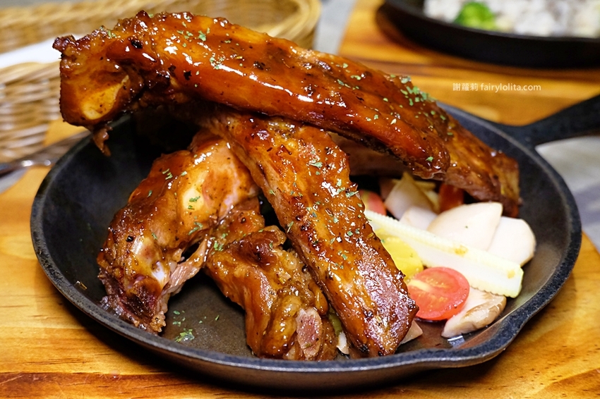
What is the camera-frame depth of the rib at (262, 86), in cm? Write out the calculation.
Opposite edges: (59, 89), (517, 163)
Real size across the line of sight ≈ 21.8 cm
Apparent size = √((517 - 59)² + (163 - 89)²) = 464 px
Focal length ≈ 670 px
Depth = focal length · real size / apparent size = 670 · 21.8 / 464 = 31.5 cm
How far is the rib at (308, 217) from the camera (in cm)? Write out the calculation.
Opposite edges: (225, 109), (393, 353)
Real size across the line of sight ≈ 13.1 cm
Apparent size = √((393 - 225)² + (353 - 109)²) = 296 px
Depth = focal length · real size / apparent size = 670 · 13.1 / 296 = 29.7 cm
